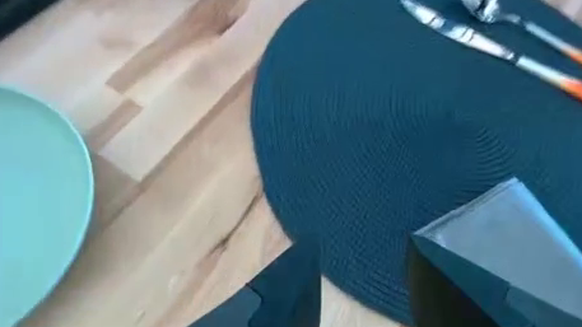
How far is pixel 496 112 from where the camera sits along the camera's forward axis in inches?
14.84

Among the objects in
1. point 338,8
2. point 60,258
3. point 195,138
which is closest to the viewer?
point 60,258

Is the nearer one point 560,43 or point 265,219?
point 265,219

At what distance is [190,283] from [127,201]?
81 mm

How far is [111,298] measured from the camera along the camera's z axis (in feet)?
0.948

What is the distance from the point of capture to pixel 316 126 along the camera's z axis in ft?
1.183

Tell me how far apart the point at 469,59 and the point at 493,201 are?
6.62 inches

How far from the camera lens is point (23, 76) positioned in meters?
0.374

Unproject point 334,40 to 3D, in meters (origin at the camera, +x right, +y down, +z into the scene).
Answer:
(0.043, -0.121, 0.409)

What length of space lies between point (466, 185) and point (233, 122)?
0.676 ft

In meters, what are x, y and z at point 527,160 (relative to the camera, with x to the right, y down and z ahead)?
(0.214, -0.003, 0.354)

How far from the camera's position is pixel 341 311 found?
0.290 meters

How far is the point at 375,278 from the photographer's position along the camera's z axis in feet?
0.984

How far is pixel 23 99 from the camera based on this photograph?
0.335 m

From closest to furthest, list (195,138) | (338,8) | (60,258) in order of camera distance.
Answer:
(60,258) → (195,138) → (338,8)

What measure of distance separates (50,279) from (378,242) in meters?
0.228

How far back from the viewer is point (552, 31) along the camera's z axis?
16.88 inches

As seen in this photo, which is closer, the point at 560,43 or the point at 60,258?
the point at 60,258

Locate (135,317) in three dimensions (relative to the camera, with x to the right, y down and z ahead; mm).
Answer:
(-104, 104, 284)

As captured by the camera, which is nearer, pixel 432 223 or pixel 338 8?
pixel 432 223

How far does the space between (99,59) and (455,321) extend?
39.1 cm

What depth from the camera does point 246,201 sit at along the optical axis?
12.88 inches

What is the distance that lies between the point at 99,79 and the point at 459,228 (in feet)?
1.066
